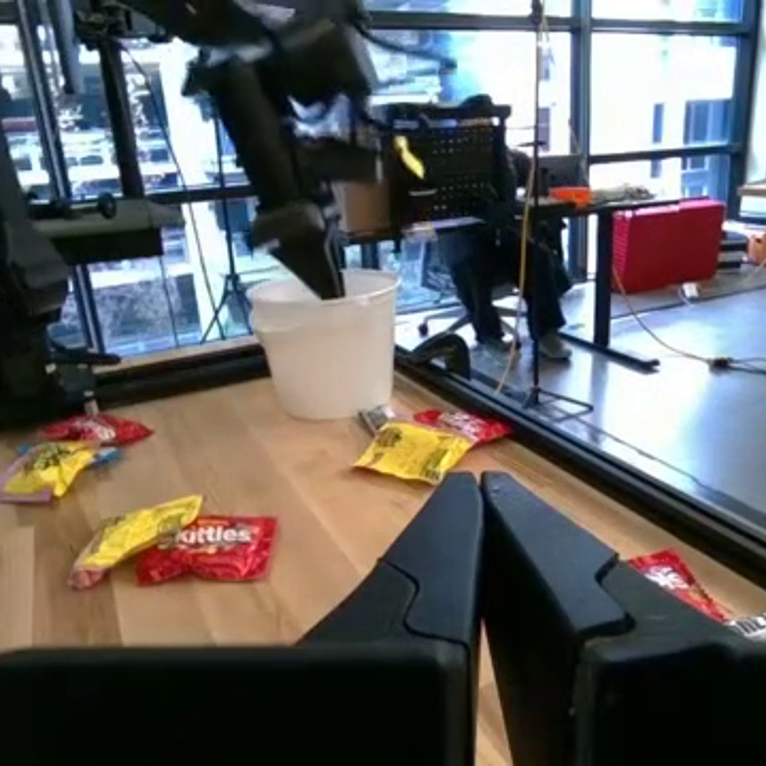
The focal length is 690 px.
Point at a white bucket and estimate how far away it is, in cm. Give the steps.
Position in the image: (328, 339)
Edges: (262, 344), (394, 344)
Size in the image = 394 − 262 = 132 px
Physical size ≈ 12.1 cm
Depth = focal length × physical size ÷ size in the image = 690 × 12.1 ÷ 132 = 63.2 cm
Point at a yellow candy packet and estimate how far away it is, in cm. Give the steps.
Position in the image: (130, 533)
Edges: (71, 572), (189, 496)
Size in the image = √((189 − 71)² + (572 − 496)²) = 140 px
Physical size ≈ 8.8 cm
Depth = focal length × physical size ÷ size in the image = 690 × 8.8 ÷ 140 = 43.4 cm
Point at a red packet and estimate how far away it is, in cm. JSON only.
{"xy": [673, 567], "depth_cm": 39.2}
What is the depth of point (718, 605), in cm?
36.4
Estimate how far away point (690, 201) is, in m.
4.466
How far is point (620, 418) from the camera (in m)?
2.769
